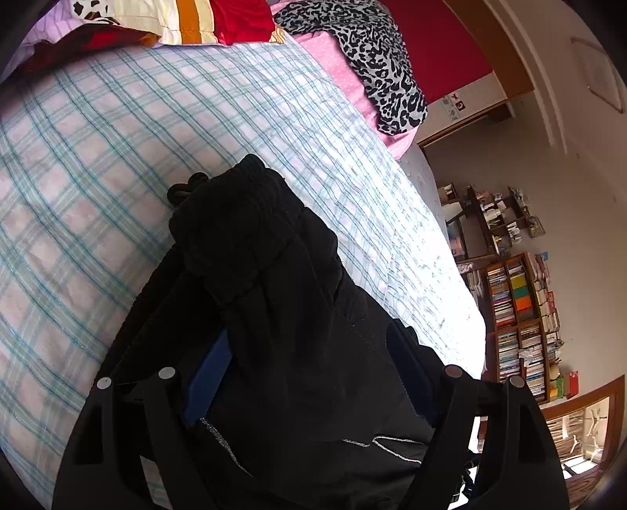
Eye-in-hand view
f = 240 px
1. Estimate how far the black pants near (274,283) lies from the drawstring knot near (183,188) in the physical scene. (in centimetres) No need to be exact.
9 centimetres
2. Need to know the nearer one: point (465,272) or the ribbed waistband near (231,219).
The ribbed waistband near (231,219).
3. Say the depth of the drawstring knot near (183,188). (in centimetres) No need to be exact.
Around 14 centimetres.
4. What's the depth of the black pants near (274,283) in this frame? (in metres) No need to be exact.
About 0.14 metres.
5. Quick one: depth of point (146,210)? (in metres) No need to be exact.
Roughly 0.12 metres from the viewpoint.
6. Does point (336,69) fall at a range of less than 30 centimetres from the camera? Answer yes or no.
No
